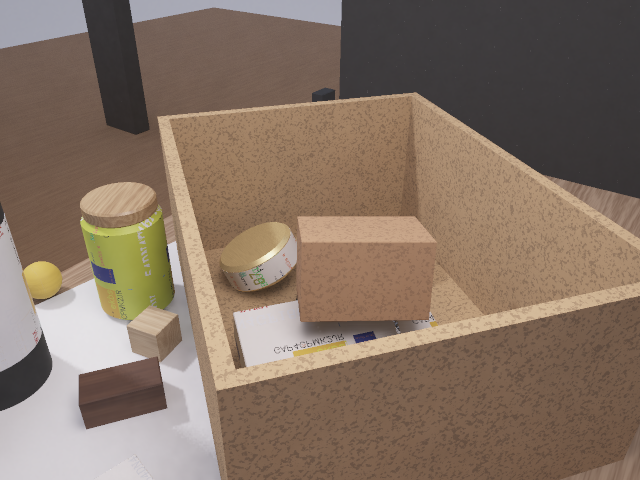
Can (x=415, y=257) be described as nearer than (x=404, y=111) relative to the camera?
Yes

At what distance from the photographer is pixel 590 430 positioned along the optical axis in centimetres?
39.5

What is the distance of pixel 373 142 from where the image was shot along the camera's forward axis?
0.672 meters

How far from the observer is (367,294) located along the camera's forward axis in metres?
0.451

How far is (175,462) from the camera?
0.429m

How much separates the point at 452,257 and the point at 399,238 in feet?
0.648

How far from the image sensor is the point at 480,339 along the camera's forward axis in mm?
307

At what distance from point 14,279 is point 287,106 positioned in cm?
32.5

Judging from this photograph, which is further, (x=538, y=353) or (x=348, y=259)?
(x=348, y=259)

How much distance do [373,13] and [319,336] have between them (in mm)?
644

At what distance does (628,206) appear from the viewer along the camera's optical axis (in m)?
0.789

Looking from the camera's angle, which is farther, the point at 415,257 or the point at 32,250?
the point at 32,250

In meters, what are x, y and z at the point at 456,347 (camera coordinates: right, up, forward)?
(0.074, -0.058, 0.304)

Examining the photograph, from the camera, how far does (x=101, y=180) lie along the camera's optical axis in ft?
8.241

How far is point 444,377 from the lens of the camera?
1.031 feet

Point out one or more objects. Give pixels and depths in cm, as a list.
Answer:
- block (154, 333): 50.4 cm
- box (364, 268): 44.3 cm

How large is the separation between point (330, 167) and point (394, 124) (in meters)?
0.092

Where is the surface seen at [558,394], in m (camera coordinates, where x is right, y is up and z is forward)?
(0.153, -0.099, 0.359)
